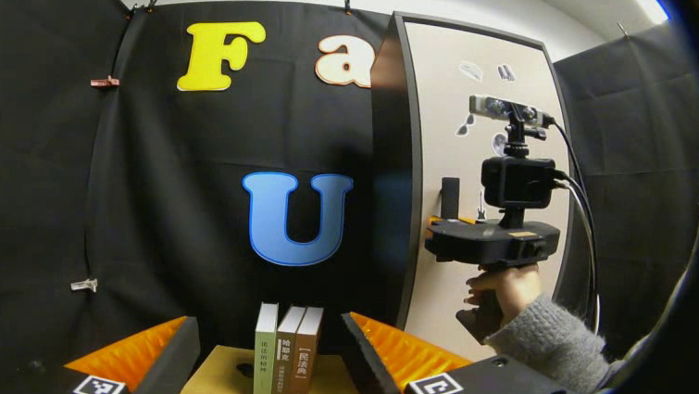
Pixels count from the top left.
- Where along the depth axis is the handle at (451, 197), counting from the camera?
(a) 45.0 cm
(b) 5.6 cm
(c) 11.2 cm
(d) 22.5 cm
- (a)
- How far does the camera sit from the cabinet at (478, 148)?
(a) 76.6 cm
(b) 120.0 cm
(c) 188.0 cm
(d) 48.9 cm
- (d)
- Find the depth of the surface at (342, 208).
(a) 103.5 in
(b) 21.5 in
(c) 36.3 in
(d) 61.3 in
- (c)
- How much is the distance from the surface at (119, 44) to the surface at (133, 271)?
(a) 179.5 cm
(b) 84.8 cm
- (b)
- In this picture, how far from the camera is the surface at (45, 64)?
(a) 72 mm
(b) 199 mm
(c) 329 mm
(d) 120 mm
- (c)
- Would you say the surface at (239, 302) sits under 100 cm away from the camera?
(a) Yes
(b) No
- (a)
